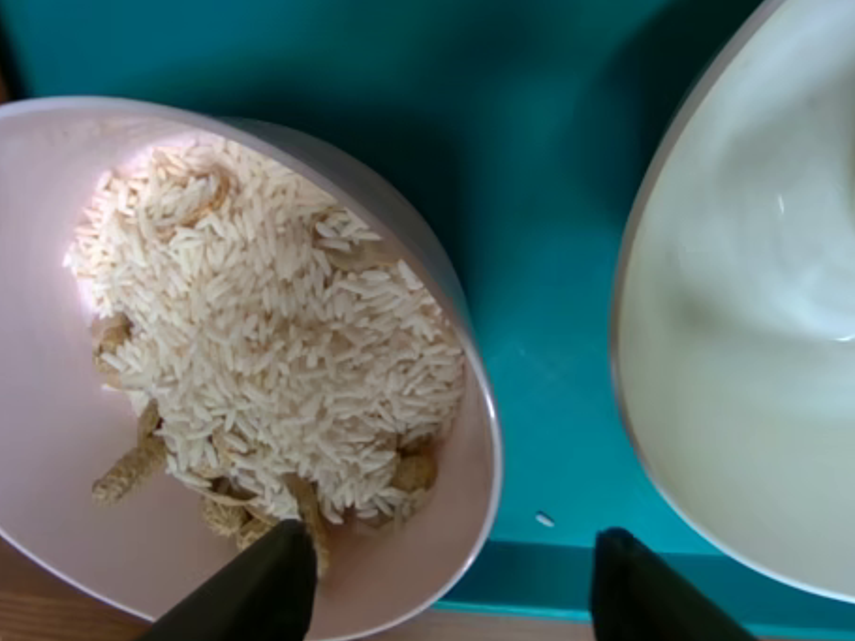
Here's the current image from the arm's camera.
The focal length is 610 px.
<question>If the goal is to move the gripper away from the small pale pink bowl at x=21, y=429, is the correct sideways direction left or right?</question>
<answer>Right</answer>
<question>In terms of the image's left and right, which way does the small pale pink bowl at x=21, y=429 go to reach the teal tray at x=500, y=98?</question>
<answer>Right</answer>
<question>Quick check: if the gripper pushes 20 millimetres straight ahead, do the fingertips go beyond the teal tray at x=500, y=98? (yes/no)</question>
<answer>No</answer>
<question>The teal tray at x=500, y=98 stays where it is. Does the small pale pink bowl at x=21, y=429 need to move up or down in the image to get there?</question>
<answer>Up</answer>
